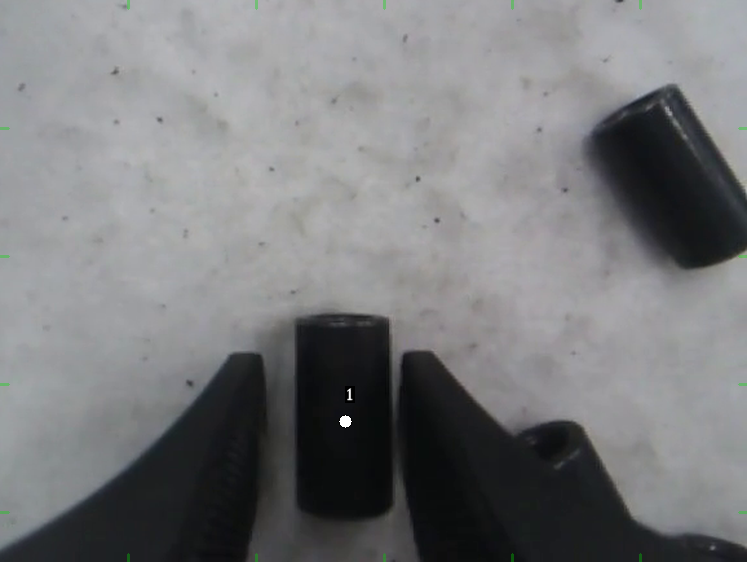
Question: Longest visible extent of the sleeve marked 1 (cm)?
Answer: I'd put the sleeve marked 1 at 3 cm.

